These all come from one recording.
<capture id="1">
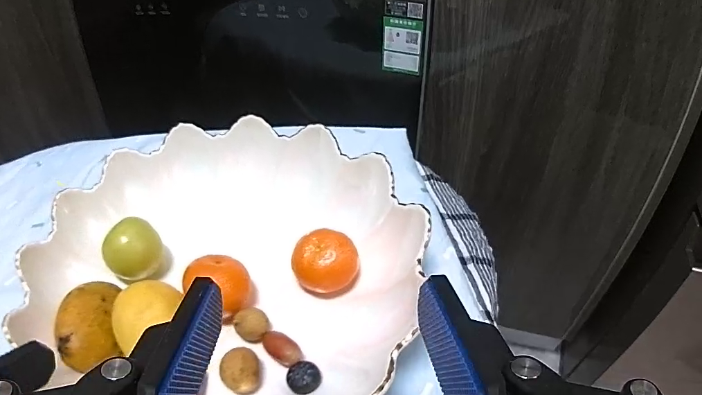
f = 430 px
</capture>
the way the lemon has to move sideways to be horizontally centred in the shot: right.
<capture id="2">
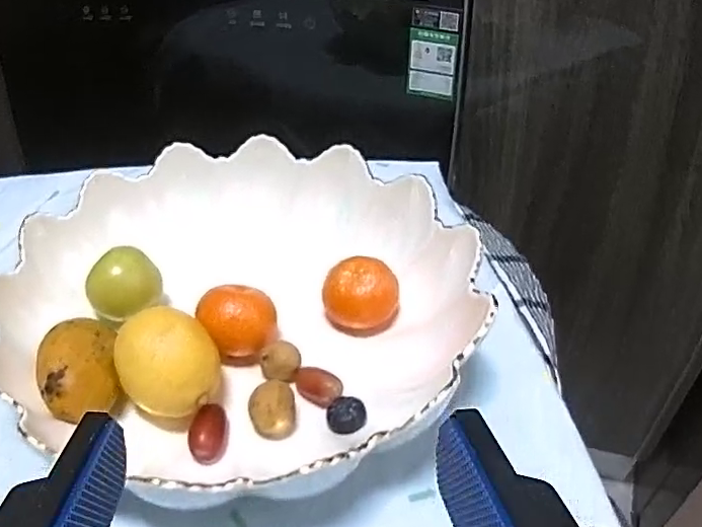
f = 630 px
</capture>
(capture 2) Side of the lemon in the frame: left.
